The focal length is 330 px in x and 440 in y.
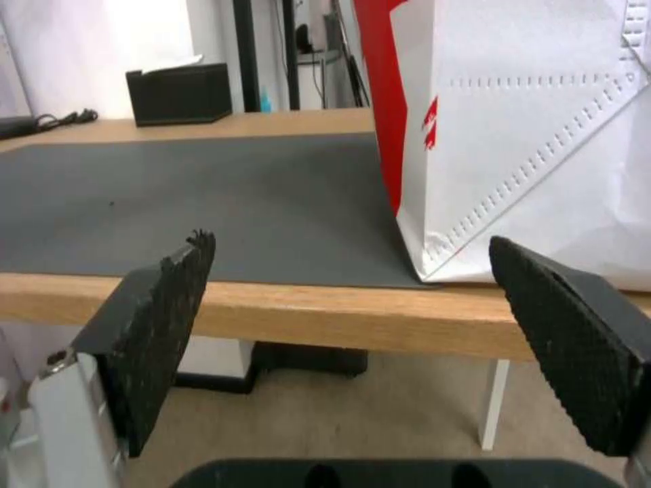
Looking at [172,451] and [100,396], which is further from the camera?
[172,451]

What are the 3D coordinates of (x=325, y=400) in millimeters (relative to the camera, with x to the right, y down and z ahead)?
(-9, 407, 1156)

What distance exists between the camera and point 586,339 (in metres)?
0.081

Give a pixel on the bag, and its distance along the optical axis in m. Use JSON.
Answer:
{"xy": [529, 135], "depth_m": 0.204}

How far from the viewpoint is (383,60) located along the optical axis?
244 mm

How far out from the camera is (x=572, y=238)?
0.711ft

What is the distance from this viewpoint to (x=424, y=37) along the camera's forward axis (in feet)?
0.667

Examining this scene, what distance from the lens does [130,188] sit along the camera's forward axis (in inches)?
17.60

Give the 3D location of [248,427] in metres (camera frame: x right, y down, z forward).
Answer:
(-0.265, 0.456, 1.098)

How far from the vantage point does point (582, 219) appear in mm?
212

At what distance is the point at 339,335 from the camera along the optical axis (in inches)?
9.95

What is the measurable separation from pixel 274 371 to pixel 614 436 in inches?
49.80

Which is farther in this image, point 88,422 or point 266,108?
point 266,108

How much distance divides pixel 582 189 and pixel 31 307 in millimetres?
442

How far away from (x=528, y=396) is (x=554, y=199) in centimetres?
110.5

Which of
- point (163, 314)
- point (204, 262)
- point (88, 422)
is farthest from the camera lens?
point (204, 262)

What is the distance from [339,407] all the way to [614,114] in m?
1.063

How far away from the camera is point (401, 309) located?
0.791 feet
